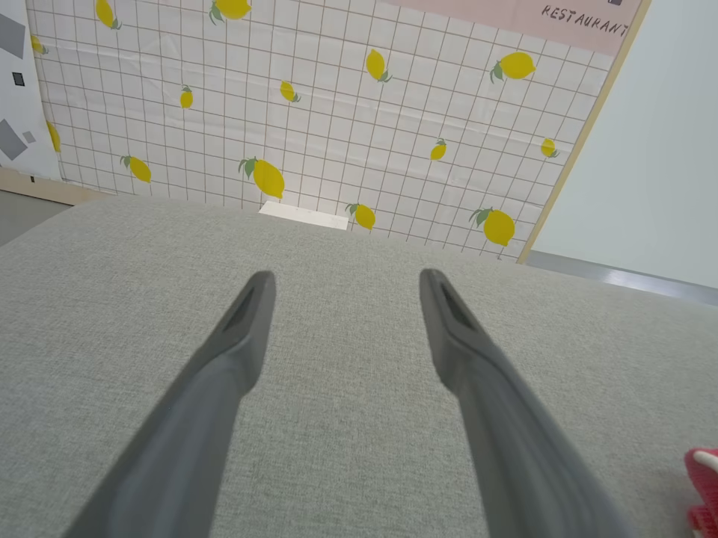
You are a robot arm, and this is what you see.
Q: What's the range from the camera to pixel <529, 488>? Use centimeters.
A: Estimated at 5.6 cm.
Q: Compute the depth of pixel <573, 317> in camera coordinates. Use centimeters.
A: Close to 35.0 cm.
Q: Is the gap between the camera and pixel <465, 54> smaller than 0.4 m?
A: No
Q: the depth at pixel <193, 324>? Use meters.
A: Estimated at 0.244 m.
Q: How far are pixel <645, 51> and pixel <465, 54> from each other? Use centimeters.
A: Around 49.3 cm.
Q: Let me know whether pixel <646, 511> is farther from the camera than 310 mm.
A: No
